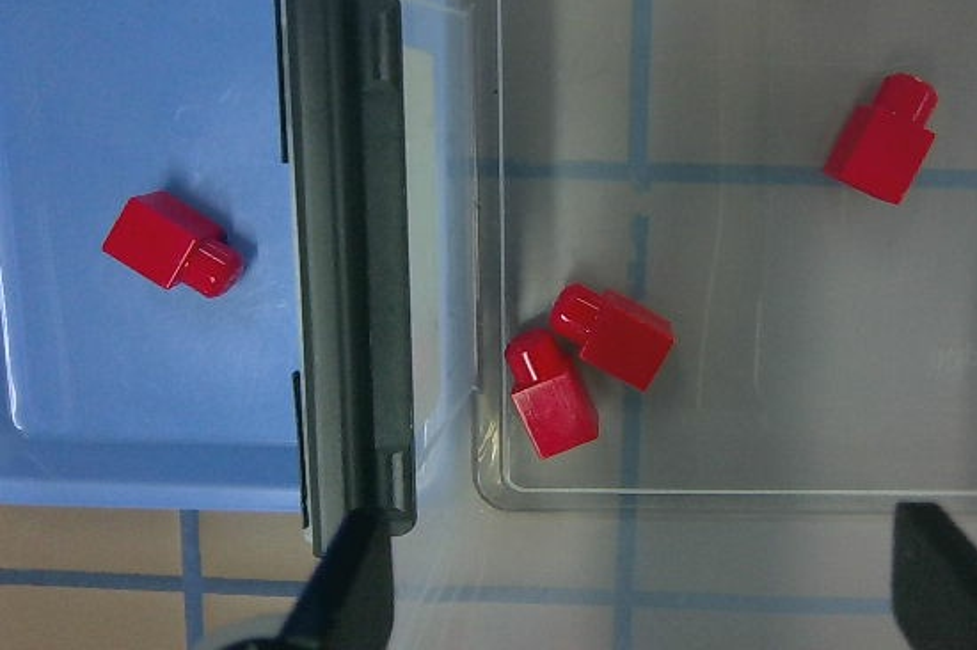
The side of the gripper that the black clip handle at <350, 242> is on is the left.
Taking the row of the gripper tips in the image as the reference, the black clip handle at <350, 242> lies above it.
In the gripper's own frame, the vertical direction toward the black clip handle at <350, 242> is up.
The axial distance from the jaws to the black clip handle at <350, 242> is 0.094 meters.
